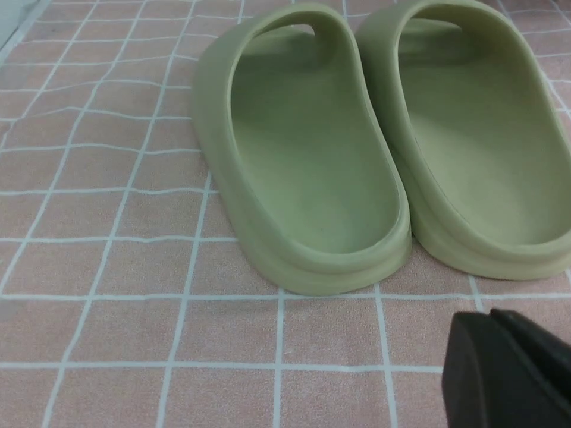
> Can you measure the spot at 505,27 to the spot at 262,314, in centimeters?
21.5 centimeters
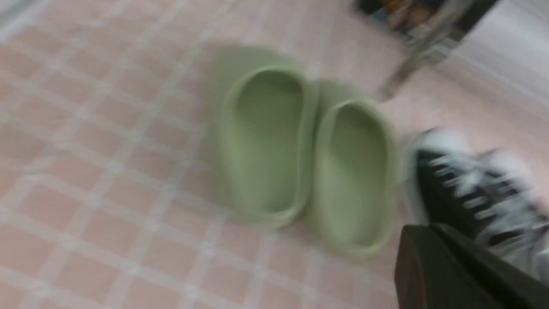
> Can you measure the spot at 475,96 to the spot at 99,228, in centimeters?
54.7 centimeters
